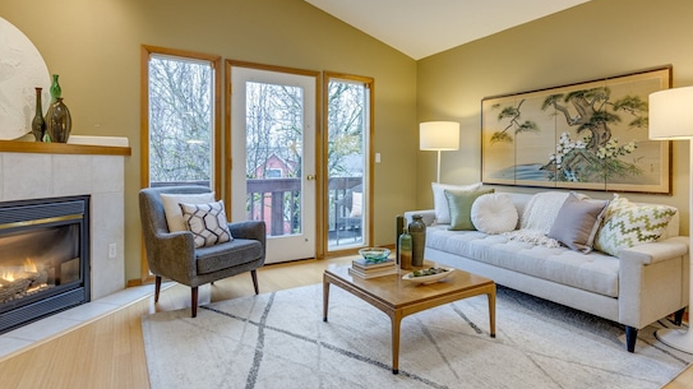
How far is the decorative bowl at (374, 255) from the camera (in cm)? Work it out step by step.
Endpoints: (359, 253), (390, 253)
Real size: about 19.8 cm
Apparent size = 390 - 359 = 31 px
Focal length: about 380 px
Depth = focal length * real size / apparent size = 380 * 19.8 / 31 = 242.7 cm
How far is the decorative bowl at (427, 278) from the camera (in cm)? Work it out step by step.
Endpoints: (402, 279), (454, 270)
Real size: about 31.0 cm
Apparent size = sqrt((454 - 402)^2 + (279 - 270)^2) = 53 px
Depth = focal length * real size / apparent size = 380 * 31.0 / 53 = 222.3 cm
